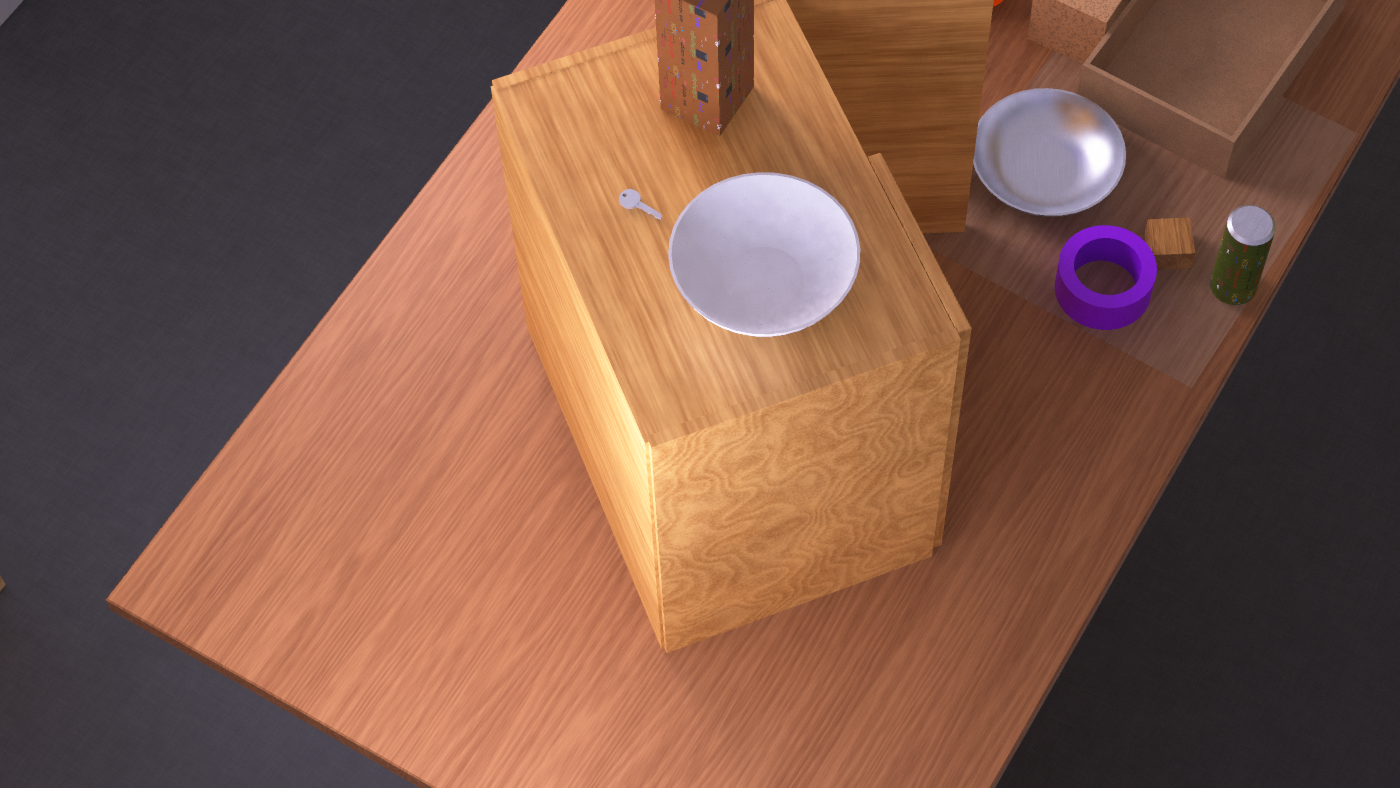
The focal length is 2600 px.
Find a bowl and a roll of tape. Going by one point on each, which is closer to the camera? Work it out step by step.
Bowl: pixel (764, 254), depth ≈ 245.7 cm
Roll of tape: pixel (1116, 252), depth ≈ 297.3 cm
Compare the depths: 245.7 < 297.3
Answer: bowl
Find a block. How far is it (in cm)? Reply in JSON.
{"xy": [1171, 242], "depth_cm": 296.7}
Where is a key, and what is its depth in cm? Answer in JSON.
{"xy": [635, 202], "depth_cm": 248.9}
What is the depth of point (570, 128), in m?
2.537
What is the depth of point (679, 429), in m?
2.370
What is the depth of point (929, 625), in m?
2.774
